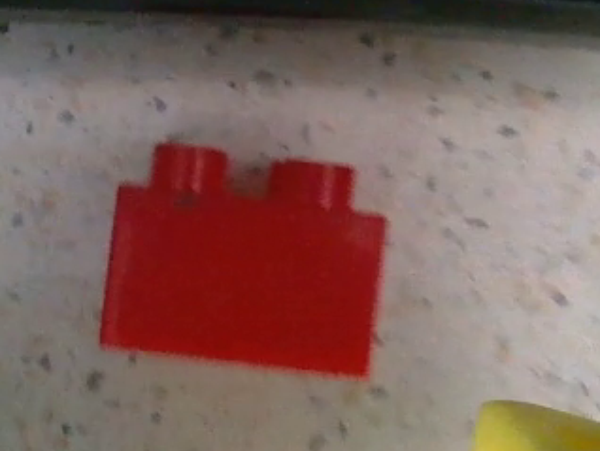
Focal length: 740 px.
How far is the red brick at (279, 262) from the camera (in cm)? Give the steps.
Actual size ≈ 3.1 cm
Edge pixels: (112, 241), (381, 276)
Size in the image = √((381 − 112)² + (276 − 241)²) = 271 px
Depth = focal length × actual size / size in the image = 740 × 3.1 / 271 = 8.5 cm
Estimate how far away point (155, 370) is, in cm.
11.5
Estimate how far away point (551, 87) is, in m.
0.115
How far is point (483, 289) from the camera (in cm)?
11.5
